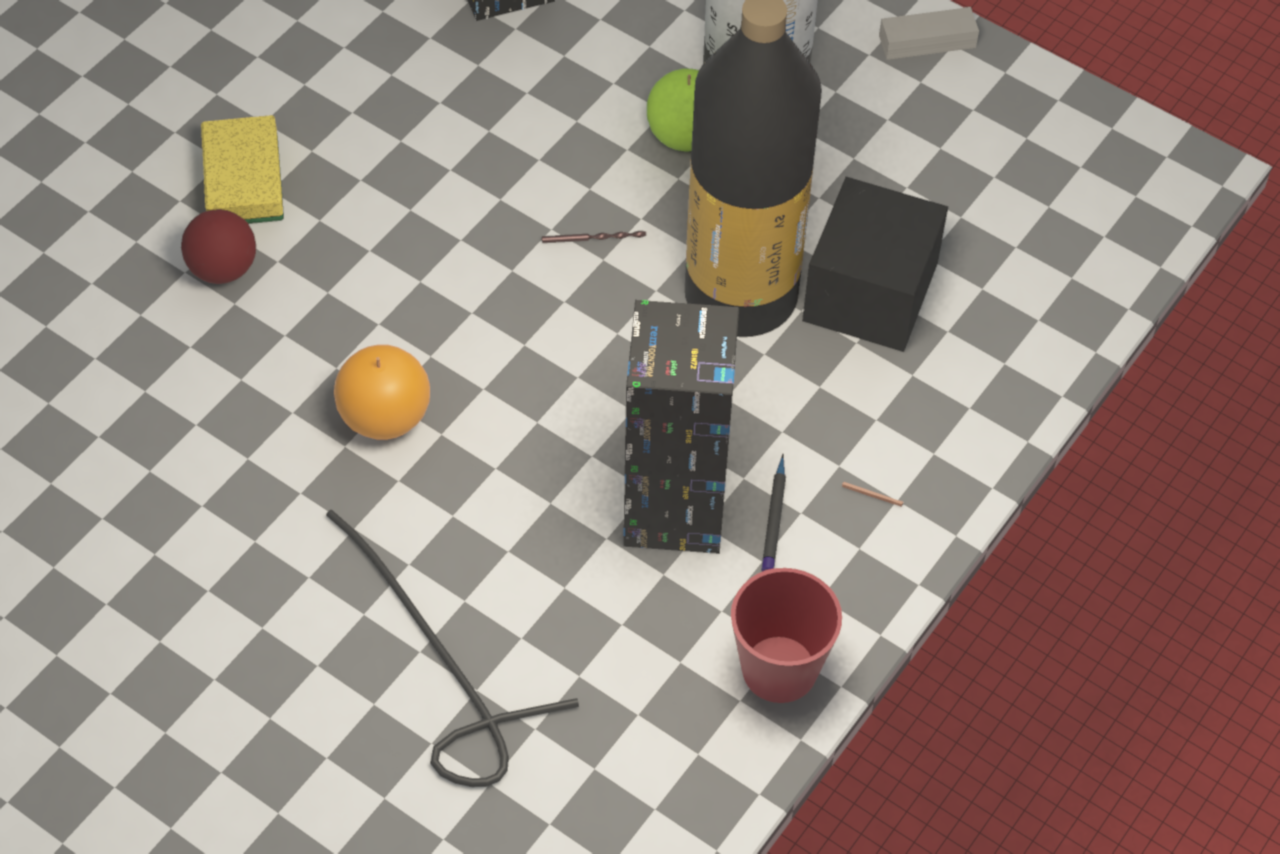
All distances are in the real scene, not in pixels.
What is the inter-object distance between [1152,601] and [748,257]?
1048 mm

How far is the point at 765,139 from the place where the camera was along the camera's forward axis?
5.407 ft

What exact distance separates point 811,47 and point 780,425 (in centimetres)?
34.2

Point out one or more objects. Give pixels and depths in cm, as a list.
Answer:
- box [678, 424]: 159.9 cm
- bottle [752, 171]: 167.6 cm

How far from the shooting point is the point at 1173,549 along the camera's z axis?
2.672 meters

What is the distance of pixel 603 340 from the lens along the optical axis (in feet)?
6.025

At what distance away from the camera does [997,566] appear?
2657 millimetres

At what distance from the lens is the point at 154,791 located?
162.6cm

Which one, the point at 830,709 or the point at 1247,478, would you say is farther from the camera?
the point at 1247,478

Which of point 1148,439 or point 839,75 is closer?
point 839,75

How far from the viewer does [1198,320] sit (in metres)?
2.846

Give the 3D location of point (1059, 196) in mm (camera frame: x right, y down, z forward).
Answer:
(332, -183, 1920)

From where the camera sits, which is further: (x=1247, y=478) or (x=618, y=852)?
(x=1247, y=478)

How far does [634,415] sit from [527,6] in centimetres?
55.5

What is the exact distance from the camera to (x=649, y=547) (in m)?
1.733

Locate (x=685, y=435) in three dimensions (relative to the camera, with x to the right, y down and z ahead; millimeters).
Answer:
(30, 6, 1609)

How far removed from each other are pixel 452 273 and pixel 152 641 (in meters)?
0.378

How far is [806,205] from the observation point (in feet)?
5.737
